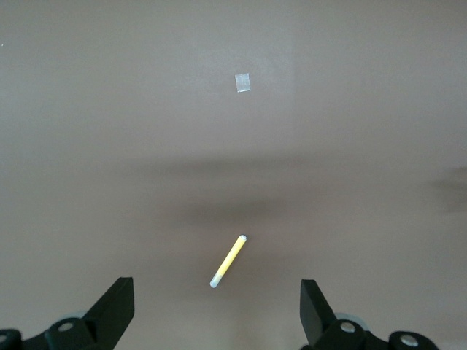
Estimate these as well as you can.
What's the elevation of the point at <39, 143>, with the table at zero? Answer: It's 0.0 cm up.
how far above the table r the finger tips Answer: I'd estimate 38.9 cm.
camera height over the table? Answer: The camera is at 53.3 cm.
